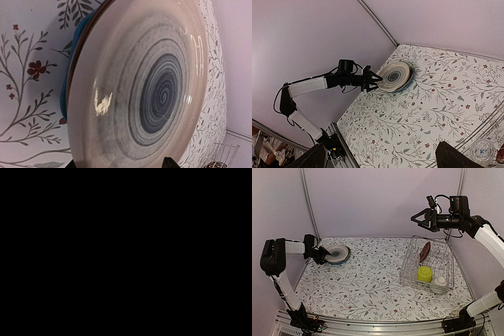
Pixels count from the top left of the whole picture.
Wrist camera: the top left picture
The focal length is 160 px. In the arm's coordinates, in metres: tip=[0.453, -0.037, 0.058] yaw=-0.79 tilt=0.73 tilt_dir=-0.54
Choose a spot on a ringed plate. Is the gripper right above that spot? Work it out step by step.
Ringed plate: at (157, 90)
Where the gripper would land: (109, 154)
Error right in the picture ≈ 0.054 m
Error up in the picture ≈ 0.034 m
Picture right, in the arm's axes = (cos(yaw), sin(yaw)) = (cos(-0.79), sin(-0.79)) = (0.704, -0.710)
Picture up, in the arm's axes = (-sin(yaw), cos(yaw)) = (0.710, 0.704)
Move = error right * picture right + error up * picture up = 0.054 * (0.704, -0.710) + 0.034 * (0.710, 0.704) = (0.062, -0.014) m
New position = tip + move = (0.453, -0.037) + (0.062, -0.014) = (0.515, -0.051) m
Length of the move = sqrt(0.062^2 + (-0.014)^2) = 0.064 m
Lined up (within 0.02 m)? 0.064 >= 0.02, so no
